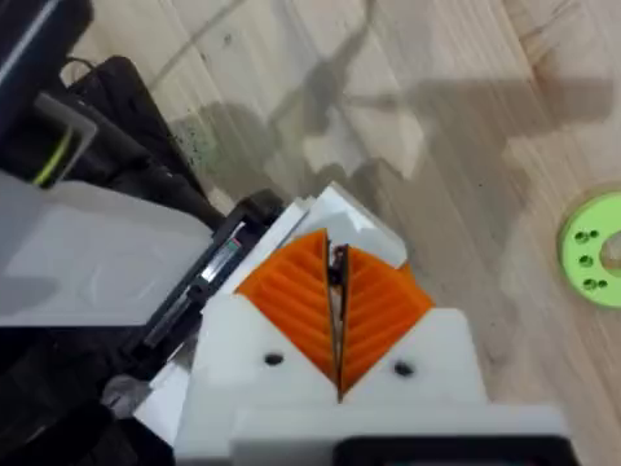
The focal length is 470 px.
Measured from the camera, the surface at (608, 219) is 0.335 metres away.
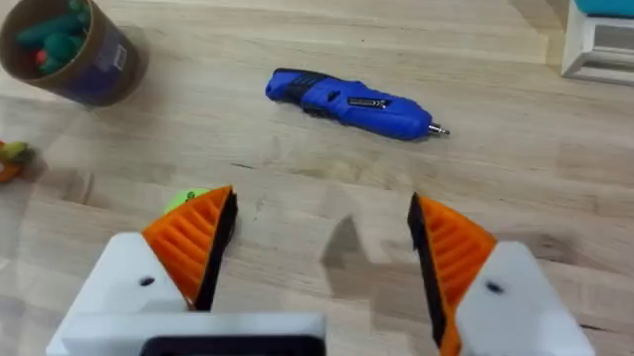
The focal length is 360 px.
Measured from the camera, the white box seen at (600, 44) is 0.378 metres away.
